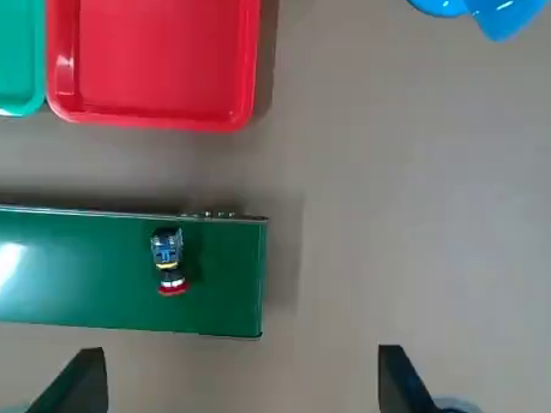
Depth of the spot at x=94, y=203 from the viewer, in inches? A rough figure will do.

Around 25 in.

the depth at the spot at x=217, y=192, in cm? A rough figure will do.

Around 64 cm.

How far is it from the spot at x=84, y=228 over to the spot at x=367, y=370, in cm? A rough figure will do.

Around 45 cm.

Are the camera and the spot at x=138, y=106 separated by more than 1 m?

No.

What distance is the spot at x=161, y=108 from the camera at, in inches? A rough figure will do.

Around 24 in.

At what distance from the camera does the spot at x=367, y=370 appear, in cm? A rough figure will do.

Around 70 cm.

